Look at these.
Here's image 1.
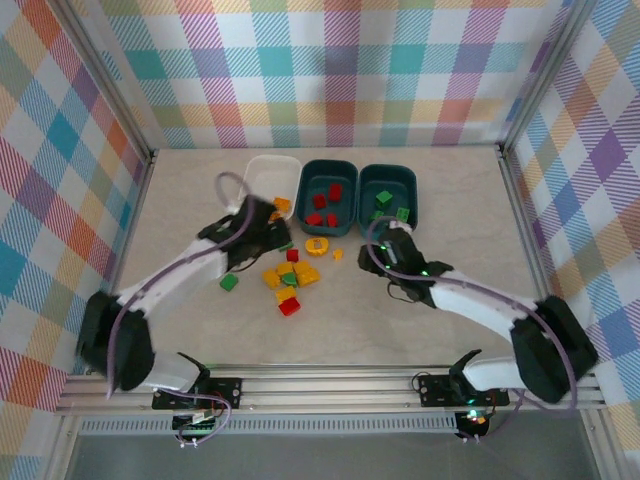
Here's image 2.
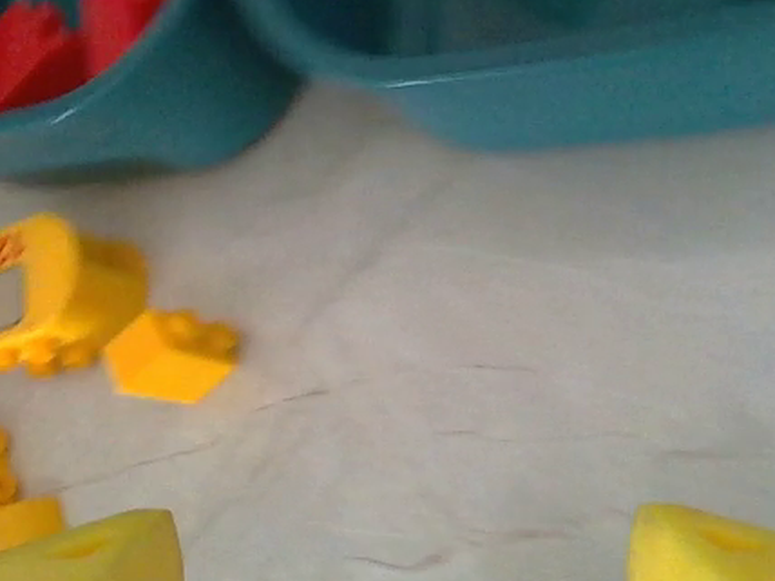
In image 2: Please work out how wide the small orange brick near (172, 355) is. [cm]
About 3.6 centimetres, judging by the image.

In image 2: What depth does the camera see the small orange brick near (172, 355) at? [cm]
It's 18.7 centimetres away.

